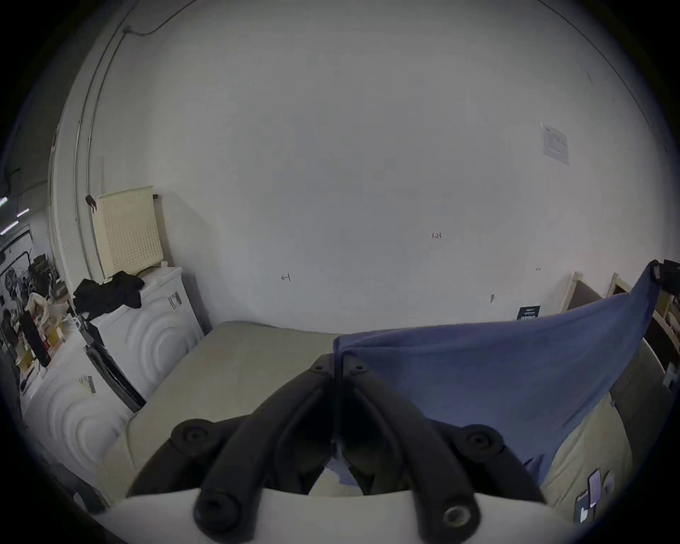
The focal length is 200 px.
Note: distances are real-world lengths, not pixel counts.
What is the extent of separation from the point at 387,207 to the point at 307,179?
0.322m

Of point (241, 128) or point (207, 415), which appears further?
point (241, 128)

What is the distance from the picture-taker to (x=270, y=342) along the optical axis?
862 millimetres

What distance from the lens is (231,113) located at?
2.046 feet

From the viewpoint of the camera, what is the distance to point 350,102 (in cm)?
56.9

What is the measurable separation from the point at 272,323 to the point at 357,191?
0.779m

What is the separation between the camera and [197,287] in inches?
40.30

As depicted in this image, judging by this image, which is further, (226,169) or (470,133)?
(226,169)

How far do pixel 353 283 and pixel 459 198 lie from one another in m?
0.558

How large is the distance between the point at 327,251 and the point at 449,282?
536mm

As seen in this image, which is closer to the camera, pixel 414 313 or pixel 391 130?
pixel 391 130

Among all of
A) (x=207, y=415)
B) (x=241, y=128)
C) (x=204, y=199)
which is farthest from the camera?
(x=204, y=199)

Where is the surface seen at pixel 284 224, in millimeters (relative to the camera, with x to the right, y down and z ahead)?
(-233, -203, 796)

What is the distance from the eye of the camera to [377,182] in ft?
2.232

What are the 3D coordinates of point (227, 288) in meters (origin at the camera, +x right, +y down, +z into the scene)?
(-0.611, 0.084, 0.981)

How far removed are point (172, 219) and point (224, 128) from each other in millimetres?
603

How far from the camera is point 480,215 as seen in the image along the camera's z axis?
650 mm

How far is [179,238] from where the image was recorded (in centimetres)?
91.1

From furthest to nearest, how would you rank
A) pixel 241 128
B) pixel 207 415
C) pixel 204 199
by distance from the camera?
pixel 204 199
pixel 241 128
pixel 207 415

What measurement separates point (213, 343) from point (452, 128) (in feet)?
4.572

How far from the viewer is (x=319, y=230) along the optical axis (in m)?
0.785

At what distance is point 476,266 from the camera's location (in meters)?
0.730

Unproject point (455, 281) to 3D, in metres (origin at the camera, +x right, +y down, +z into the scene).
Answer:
(0.493, 0.035, 0.772)
